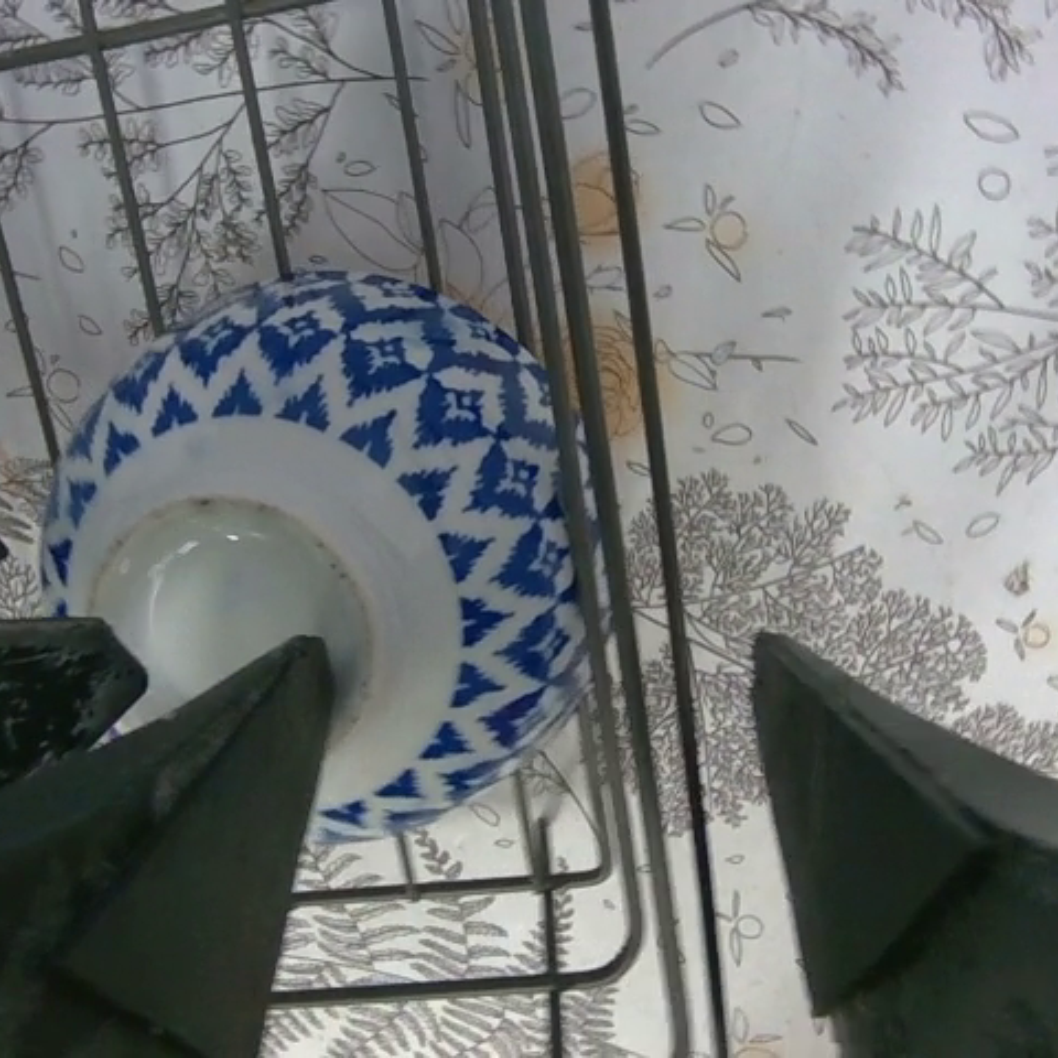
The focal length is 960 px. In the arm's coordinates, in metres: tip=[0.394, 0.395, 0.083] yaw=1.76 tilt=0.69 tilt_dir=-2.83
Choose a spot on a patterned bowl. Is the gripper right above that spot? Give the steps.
Patterned bowl: at (305, 490)
Going straight down, the gripper lands at: (548, 630)
Offset right in the image ~ -0.037 m
Offset up in the image ~ 0.025 m
Image right, in the arm's axes = (cos(yaw), sin(yaw)) = (cos(1.76), sin(1.76)) = (-0.188, 0.982)
Image up, in the arm's axes = (-sin(yaw), cos(yaw)) = (-0.982, -0.188)
Move = offset right * image right + offset up * image up = -0.037 * (-0.188, 0.982) + 0.025 * (-0.982, -0.188) = (-0.018, -0.041) m
Target = tip + move = (0.394, 0.395) + (-0.018, -0.041) = (0.376, 0.354) m
Length of the move = sqrt((-0.018)**2 + (-0.041)**2) = 0.045 m
Lined up (within 0.02 m)? 0.045 >= 0.02, so no
